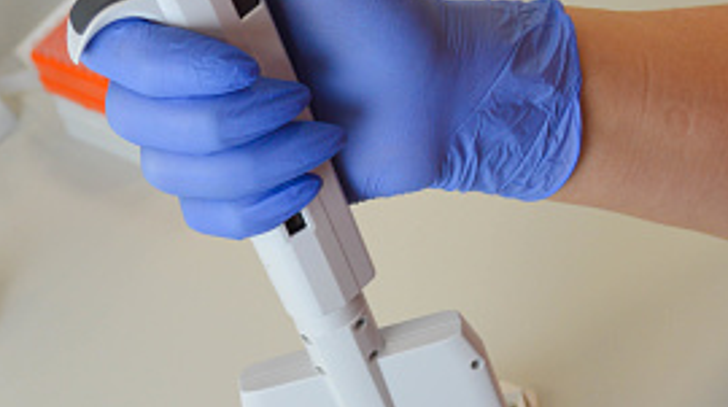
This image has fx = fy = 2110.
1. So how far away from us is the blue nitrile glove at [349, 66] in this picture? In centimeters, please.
Looks like 63.9 centimeters.
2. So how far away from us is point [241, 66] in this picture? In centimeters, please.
Looks like 57.8 centimeters.
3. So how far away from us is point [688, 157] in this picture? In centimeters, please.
Looks like 67.9 centimeters.
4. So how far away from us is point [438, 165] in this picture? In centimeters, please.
Looks like 66.2 centimeters.
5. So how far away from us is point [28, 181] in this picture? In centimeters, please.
Looks like 91.5 centimeters.
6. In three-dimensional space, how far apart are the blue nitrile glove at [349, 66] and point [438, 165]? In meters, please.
0.047 meters
